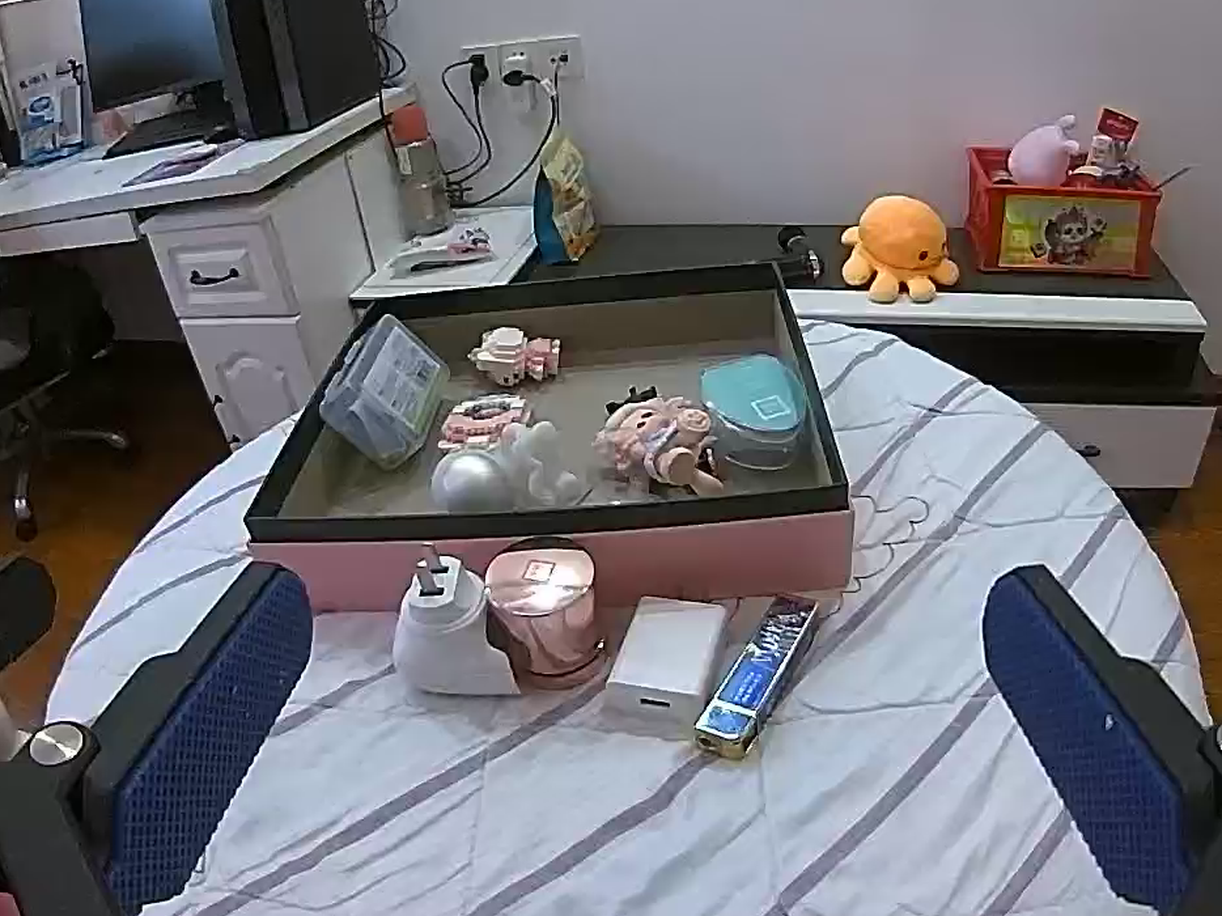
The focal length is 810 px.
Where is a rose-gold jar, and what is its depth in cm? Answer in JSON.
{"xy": [537, 584], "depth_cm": 31.4}
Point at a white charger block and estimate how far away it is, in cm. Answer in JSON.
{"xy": [667, 656], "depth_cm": 31.0}
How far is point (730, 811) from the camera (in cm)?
26.1
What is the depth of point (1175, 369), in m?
1.15
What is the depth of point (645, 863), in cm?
24.5
